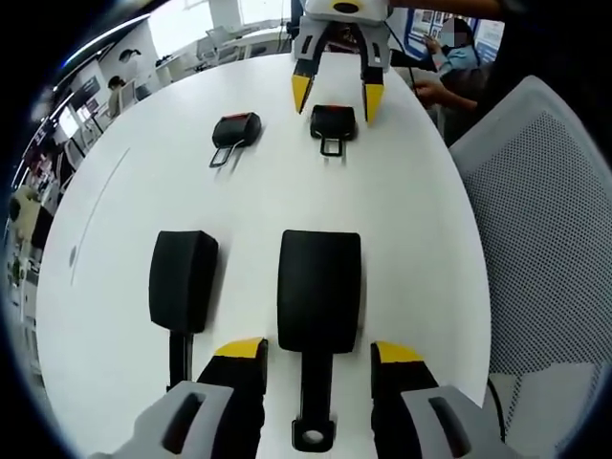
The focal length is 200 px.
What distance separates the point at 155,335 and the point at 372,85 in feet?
1.076

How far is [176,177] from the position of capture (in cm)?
19.1

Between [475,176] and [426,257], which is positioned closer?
[426,257]

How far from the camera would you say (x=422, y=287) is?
0.142 meters

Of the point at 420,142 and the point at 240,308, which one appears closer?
the point at 240,308

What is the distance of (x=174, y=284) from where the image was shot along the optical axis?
4.59 inches

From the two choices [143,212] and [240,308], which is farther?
[143,212]

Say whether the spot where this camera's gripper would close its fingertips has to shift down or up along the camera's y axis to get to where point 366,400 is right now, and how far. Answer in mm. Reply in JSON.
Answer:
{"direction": "down", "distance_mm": 53}

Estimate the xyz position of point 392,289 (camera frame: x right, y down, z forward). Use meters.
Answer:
(0.058, 0.033, 0.142)

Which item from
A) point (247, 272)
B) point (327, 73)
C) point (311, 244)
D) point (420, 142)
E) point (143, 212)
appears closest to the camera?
point (311, 244)

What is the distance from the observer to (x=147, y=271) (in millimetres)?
148

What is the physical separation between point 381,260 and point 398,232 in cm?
3.0

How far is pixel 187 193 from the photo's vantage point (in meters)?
0.180

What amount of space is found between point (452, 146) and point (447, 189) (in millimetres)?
101

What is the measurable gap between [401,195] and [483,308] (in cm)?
13.4

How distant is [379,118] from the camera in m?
0.224

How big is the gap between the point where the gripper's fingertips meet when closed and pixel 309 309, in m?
0.023

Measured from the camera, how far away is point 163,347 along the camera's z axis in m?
0.122

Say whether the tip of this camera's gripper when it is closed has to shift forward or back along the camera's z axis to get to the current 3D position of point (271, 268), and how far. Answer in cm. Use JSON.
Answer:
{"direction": "forward", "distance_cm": 3.4}

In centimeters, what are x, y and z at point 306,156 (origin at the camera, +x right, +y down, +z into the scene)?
(-0.9, -9.1, 19.3)

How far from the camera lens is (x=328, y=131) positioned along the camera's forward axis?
0.188 meters

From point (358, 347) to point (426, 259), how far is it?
8.9 cm

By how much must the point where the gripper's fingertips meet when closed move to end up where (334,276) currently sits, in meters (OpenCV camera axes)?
(0.008, -0.040, 0.000)

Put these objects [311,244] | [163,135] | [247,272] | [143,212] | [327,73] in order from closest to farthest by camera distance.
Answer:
[311,244] → [247,272] → [143,212] → [163,135] → [327,73]

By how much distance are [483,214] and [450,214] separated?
0.073m

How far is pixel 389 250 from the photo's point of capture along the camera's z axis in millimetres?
154

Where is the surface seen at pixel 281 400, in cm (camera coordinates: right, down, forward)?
(-2.4, 11.0, 11.2)
